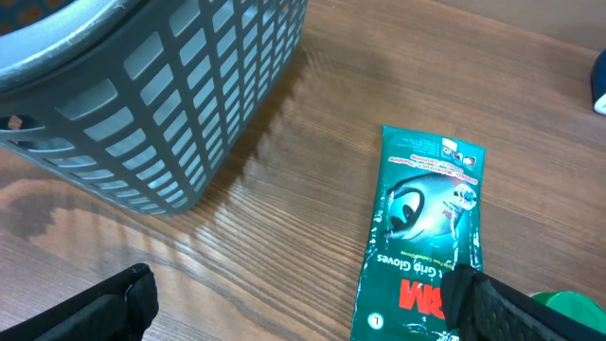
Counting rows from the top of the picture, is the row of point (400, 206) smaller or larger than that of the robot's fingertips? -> smaller
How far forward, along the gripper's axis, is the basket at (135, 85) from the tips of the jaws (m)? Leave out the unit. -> 0.097
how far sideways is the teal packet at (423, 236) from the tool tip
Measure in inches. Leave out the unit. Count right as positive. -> 5.5
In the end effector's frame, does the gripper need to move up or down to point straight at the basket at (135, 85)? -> up
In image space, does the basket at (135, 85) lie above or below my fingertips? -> above
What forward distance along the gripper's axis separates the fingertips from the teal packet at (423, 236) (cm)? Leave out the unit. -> 21.4
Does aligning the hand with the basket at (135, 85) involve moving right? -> no
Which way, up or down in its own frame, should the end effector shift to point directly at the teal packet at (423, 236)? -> down
